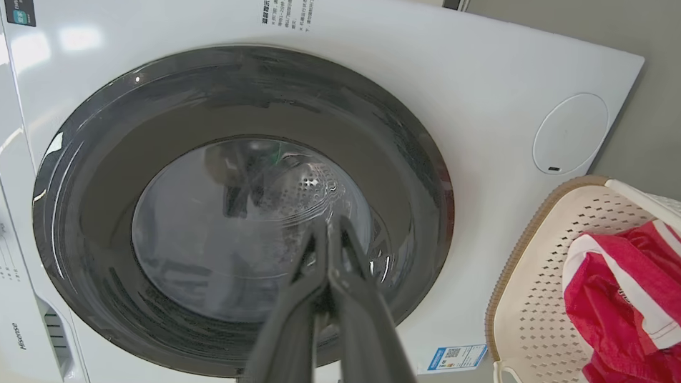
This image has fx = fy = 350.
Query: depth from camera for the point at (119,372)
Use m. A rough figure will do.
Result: 0.55 metres
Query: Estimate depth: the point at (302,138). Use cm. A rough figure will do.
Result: 40 centimetres
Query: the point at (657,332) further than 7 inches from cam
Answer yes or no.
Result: yes
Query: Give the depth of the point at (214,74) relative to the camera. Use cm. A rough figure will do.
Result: 33 centimetres
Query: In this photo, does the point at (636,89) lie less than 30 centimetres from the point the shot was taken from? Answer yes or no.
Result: no
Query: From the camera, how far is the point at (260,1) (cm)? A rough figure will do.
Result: 34 centimetres
